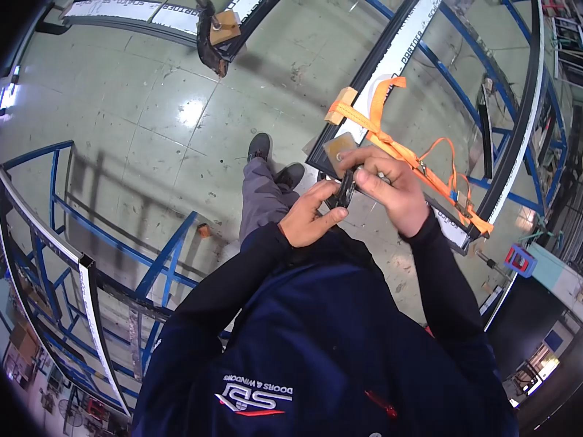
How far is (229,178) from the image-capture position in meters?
1.256

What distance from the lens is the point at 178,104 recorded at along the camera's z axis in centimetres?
104.0

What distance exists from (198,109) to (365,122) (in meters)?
1.046

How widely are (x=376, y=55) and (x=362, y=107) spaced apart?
5.41 inches

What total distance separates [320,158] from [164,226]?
50.81 inches

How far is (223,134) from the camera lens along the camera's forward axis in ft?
3.774

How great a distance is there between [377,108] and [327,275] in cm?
32.5

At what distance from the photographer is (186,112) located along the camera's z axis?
1072 mm

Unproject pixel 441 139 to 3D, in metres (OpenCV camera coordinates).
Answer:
(1.079, -0.588, 1.289)

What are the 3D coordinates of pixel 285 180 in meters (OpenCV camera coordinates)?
(-0.033, -0.210, 1.223)

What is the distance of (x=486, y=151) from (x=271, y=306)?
1.737 meters

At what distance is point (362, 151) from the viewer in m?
0.270

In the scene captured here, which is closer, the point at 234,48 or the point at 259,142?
the point at 234,48

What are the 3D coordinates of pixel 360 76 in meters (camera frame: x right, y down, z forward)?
(0.140, -0.305, 0.394)

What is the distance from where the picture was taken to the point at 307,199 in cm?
36.5

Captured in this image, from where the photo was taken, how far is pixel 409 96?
1150 millimetres

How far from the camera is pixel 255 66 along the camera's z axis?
1025 millimetres

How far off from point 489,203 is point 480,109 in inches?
41.36

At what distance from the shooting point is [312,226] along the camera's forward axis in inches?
14.14
